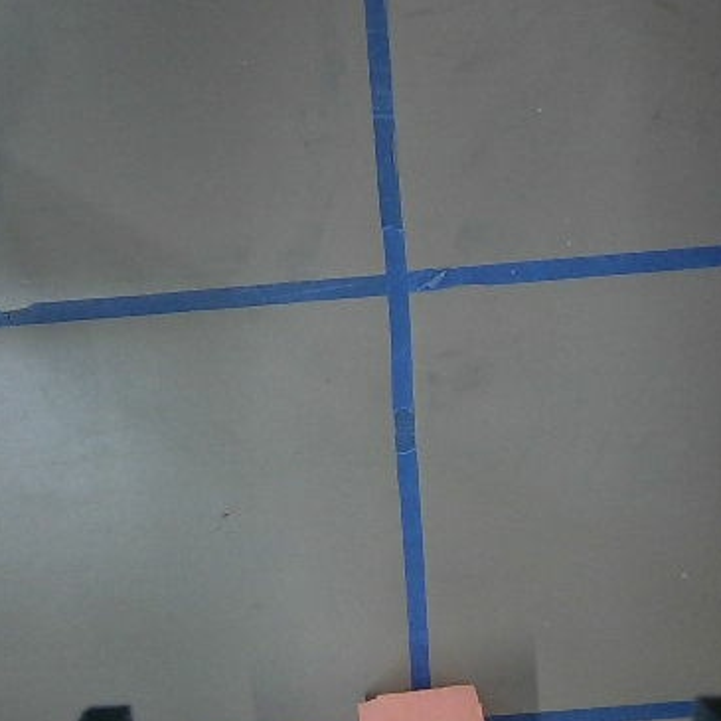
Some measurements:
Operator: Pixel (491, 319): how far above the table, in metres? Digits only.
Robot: 0.000
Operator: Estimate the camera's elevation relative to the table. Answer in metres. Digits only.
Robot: 0.433
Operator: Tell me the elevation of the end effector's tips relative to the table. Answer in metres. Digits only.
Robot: 0.290
